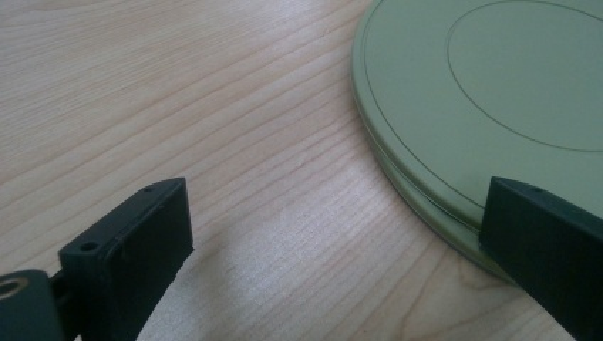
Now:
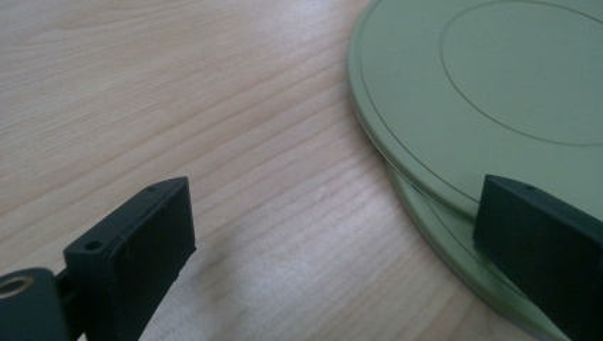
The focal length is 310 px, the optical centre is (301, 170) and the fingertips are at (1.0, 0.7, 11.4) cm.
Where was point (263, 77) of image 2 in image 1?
[245, 53]
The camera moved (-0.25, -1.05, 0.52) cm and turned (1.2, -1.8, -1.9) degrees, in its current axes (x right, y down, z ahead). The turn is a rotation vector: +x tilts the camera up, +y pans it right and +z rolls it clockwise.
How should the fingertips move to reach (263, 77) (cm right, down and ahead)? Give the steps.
In image 1: (245, 53)
Lens distortion: small
With the camera's turn undone = (245, 53) rotated by (-1.2, 1.8, 1.9) degrees = (259, 59)
Shift in y = 59 - 77 = -18 px
Pixels from centre = 59 - 170 = -111 px
Depth = (focal length * move down - pixels from centre * move ahead) / shift = (310 * (-1.05) - (-111) * 0.52) / (-18) = (-325.5 - (-57.72)) / (-18) = -267.78 / (-18) = 14.9 cm
Right of the camera = (x - centre x) * depth / focal length = (263 - 301) * 14.9 / 310 = -1.8 cm
Down from the camera = (y - centre y) * depth / focal length = (77 - 170) * 14.9 / 310 = -4.5 cm
Offset = (right, down, depth) - fingertips = (-1.8, -4.5, 14.9) - (1.0, 0.7, 11.4) = (-2.8, -5.2, 3.5) cm
Between the fingers? no
